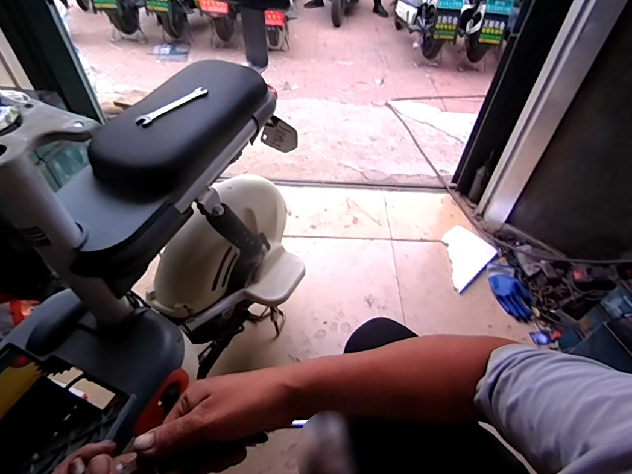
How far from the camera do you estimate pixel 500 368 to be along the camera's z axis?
13.50 inches

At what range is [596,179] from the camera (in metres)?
0.976

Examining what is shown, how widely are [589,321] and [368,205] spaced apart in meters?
0.784

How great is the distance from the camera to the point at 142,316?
24.03 inches

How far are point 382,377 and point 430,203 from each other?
114.8cm

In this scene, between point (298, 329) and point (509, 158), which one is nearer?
point (298, 329)

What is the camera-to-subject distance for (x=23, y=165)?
1.303ft

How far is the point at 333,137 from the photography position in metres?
1.877

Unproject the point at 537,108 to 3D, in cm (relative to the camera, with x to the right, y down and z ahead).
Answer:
(63.7, -36.9, 100.2)

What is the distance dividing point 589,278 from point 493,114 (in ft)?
2.008

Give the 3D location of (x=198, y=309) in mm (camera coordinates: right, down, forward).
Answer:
(-226, 140, 718)

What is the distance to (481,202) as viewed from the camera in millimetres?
1366

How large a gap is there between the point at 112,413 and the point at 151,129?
1.308 ft

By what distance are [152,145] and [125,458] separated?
0.375 metres

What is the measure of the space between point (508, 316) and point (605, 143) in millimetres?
552

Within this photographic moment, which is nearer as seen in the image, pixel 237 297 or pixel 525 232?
pixel 237 297

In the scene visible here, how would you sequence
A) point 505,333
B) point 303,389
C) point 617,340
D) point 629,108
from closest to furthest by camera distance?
point 303,389 → point 617,340 → point 629,108 → point 505,333

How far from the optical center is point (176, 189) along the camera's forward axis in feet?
1.736

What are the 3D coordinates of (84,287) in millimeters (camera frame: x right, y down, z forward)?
(-321, 71, 527)

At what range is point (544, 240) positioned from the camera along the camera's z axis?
1180mm

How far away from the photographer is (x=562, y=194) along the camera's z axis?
3.479 ft

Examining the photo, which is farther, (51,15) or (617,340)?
(51,15)

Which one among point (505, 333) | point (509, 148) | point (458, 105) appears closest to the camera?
point (505, 333)
